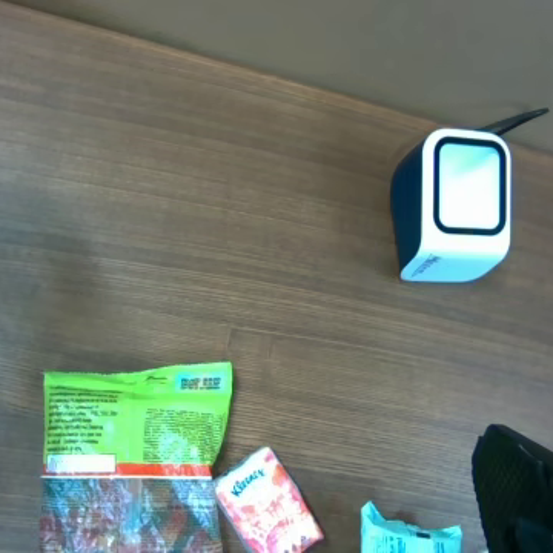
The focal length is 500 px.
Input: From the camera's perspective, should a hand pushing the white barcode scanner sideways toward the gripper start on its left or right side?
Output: right
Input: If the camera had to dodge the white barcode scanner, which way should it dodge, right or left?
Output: left
